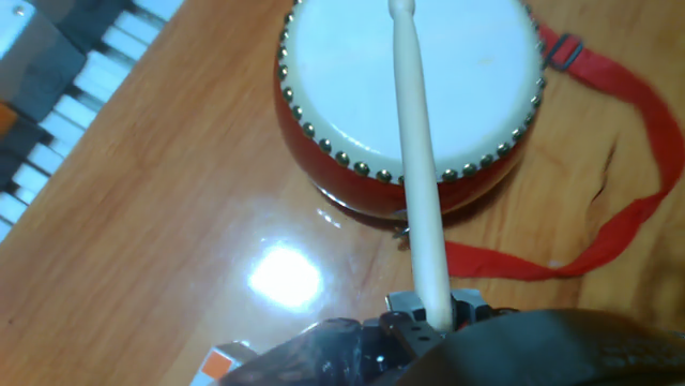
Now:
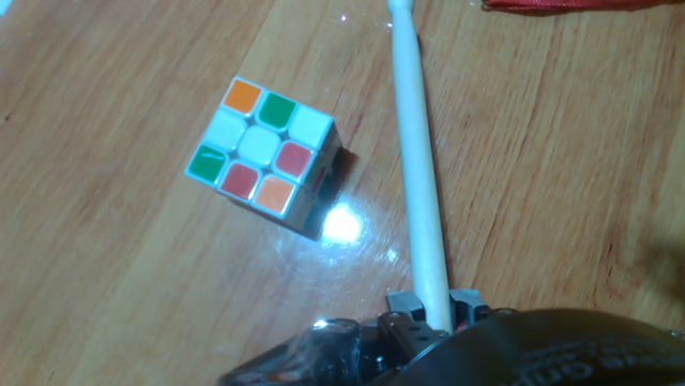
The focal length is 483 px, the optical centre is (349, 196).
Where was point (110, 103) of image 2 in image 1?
[102, 317]
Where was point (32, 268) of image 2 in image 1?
out of view
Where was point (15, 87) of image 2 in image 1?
[19, 293]
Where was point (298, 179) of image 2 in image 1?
out of view
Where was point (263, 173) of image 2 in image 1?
out of view
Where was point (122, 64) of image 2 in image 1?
[116, 283]
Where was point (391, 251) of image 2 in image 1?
out of view
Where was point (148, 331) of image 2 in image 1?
out of view
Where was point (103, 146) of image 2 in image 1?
[92, 356]
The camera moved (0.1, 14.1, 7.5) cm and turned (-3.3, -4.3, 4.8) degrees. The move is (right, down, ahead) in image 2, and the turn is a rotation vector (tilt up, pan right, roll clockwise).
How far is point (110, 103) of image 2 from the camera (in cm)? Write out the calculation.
In image 1: (102, 317)
Lens distortion: small
With the camera's turn undone = (102, 317) rotated by (3.3, 4.3, -4.8) degrees = (158, 302)
Disparity in y = 302 − 103 = 199 px
Pixels from centre = 302 − 196 = 106 px
Depth = (focal length × move down − pixels from centre × move ahead) ÷ disparity = (483 × 14.1 − 106 × 7.5) ÷ 199 = (6810.3 − 795) ÷ 199 = 6015.3 ÷ 199 = 30.2 cm
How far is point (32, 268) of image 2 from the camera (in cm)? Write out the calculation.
In image 1: out of view, so can't triangulate
Depth by eye ≈ 29.0 cm
